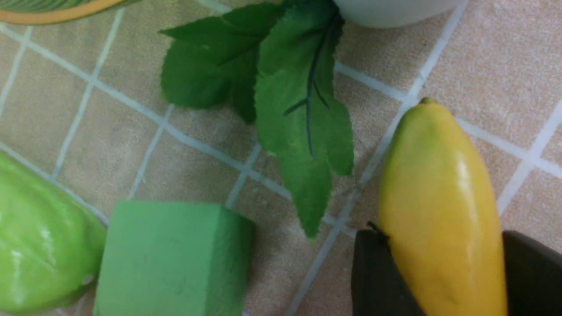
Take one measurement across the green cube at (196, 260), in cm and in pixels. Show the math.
True size ~ 4.6 cm
Edge pixels: (103, 258), (250, 262)
Size in pixels = sqrt((250 - 103)**2 + (262 - 258)**2) = 147 px
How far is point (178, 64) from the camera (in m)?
0.134
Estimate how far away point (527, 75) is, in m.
0.114
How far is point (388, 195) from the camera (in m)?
0.105
